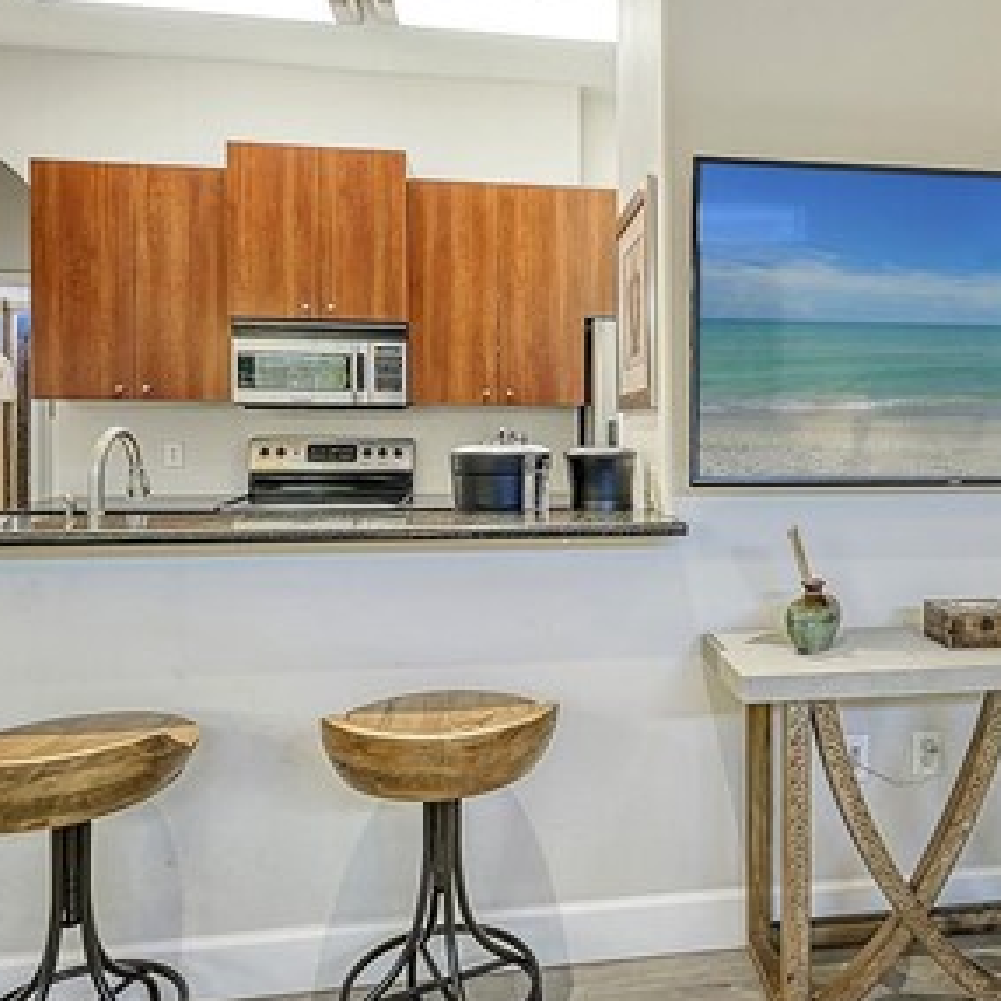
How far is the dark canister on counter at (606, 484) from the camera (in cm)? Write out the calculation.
Endpoints: (570, 479), (636, 479)
Actual size ≈ 17.4 cm
Size in the image = 636 - 570 = 66 px
Focal length ≈ 1020 px
Depth = focal length · actual size / size in the image = 1020 · 17.4 / 66 = 268.9 cm
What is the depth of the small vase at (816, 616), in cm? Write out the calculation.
Endpoints: (813, 577), (813, 654)
Actual size ≈ 17.0 cm
Size in the image = 654 - 577 = 77 px
Depth = focal length · actual size / size in the image = 1020 · 17.0 / 77 = 225.2 cm
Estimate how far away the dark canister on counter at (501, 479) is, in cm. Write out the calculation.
Endpoints: (450, 474), (550, 474)
Actual size ≈ 25.6 cm
Size in the image = 550 - 450 = 100 px
Depth = focal length · actual size / size in the image = 1020 · 25.6 / 100 = 261.1 cm
